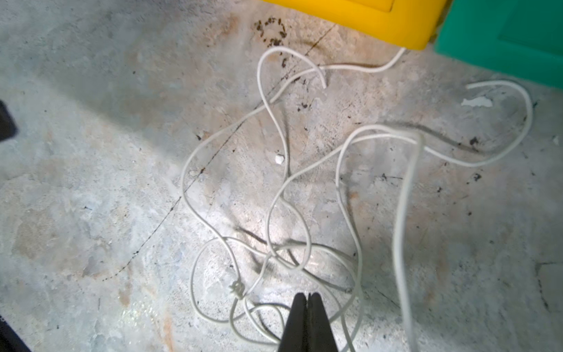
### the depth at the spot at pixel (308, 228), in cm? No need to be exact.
~12 centimetres

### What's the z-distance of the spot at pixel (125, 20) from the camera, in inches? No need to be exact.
~7 inches

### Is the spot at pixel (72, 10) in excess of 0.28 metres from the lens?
no

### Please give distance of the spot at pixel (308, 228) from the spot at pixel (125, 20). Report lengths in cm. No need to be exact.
~18 centimetres

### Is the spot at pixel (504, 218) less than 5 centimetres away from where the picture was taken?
no

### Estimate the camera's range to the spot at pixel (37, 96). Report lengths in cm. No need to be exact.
~21 centimetres

